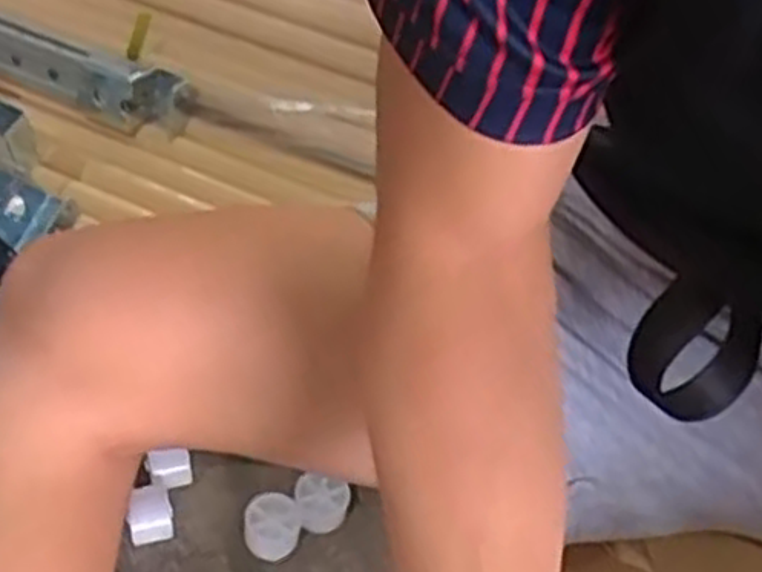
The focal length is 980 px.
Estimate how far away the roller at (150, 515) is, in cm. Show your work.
Opposite edges: (151, 484), (151, 544)
True size ≈ 3.7 cm
Size in the image = 544 − 484 = 60 px
Distance = focal length × true size ÷ size in the image = 980 × 3.7 ÷ 60 = 60.4 cm
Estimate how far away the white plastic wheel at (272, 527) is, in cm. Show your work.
Opposite edges: (272, 492), (272, 563)
True size ≈ 4.4 cm
Size in the image = 563 − 492 = 71 px
Distance = focal length × true size ÷ size in the image = 980 × 4.4 ÷ 71 = 60.7 cm
